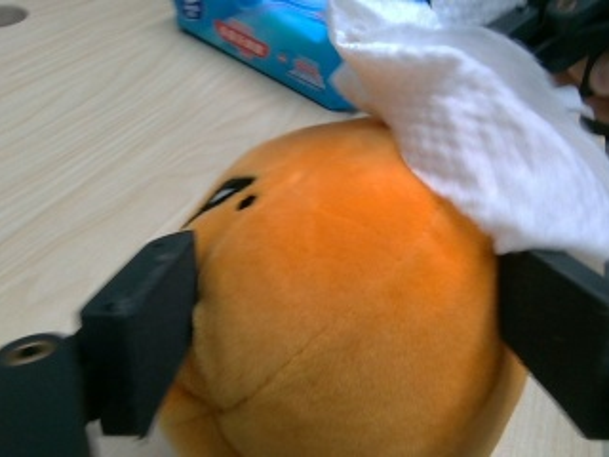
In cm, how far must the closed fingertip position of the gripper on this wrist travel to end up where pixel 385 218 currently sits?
3.2

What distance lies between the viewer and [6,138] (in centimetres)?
25.9

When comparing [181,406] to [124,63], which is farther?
[124,63]

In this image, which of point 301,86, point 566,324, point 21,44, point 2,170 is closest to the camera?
point 566,324

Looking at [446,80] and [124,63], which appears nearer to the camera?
[446,80]

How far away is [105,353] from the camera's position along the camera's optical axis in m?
0.062

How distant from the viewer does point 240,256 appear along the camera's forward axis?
0.086m

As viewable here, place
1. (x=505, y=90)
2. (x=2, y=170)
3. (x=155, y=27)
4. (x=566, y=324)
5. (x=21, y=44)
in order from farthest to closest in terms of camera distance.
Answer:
1. (x=155, y=27)
2. (x=21, y=44)
3. (x=2, y=170)
4. (x=505, y=90)
5. (x=566, y=324)

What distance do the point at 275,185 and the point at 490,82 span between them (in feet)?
0.183

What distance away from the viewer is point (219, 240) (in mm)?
90

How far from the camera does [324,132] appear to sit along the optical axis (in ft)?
0.342

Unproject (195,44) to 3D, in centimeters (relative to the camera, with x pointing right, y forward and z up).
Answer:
(-9.6, 36.2, 16.2)

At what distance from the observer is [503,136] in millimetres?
96

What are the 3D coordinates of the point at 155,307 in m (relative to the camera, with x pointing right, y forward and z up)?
(-0.025, 0.069, -0.013)

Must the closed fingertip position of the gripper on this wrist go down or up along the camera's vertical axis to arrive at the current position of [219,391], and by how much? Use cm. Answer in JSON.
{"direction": "down", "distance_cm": 2.6}

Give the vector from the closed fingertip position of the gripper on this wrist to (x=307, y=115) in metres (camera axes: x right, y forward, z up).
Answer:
(-0.009, 0.193, 0.091)

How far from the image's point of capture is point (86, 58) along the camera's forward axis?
33.1 cm

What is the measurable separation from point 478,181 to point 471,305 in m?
0.025

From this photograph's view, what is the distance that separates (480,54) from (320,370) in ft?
0.271

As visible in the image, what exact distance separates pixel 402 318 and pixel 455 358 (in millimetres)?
14

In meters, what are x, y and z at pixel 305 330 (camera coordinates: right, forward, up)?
(0.000, 0.078, -0.019)

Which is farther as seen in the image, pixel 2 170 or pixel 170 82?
pixel 170 82

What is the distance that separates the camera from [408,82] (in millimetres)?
101

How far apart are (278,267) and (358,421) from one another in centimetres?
3.3

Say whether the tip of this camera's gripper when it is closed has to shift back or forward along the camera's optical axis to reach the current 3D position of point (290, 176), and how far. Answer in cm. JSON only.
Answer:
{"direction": "back", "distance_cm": 1.9}

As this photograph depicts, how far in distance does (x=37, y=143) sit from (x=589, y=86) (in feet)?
0.959

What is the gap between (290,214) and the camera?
8.6 cm
